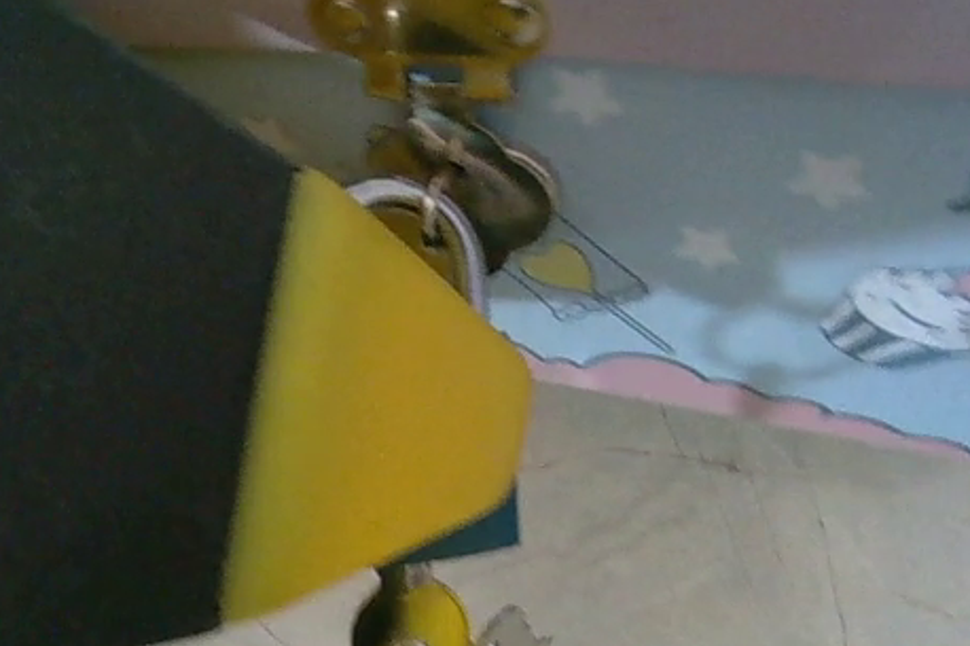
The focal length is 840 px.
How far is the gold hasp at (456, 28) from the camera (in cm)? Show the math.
Physical size ≈ 2.2 cm
Endpoints: (309, 24), (549, 31)
Apparent size = sqrt((549 - 309)^2 + (31 - 24)^2) = 240 px
Depth = focal length * physical size / apparent size = 840 * 2.2 / 240 = 7.7 cm
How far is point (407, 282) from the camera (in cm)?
6.7
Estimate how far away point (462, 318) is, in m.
0.074
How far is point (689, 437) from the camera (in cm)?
16.7
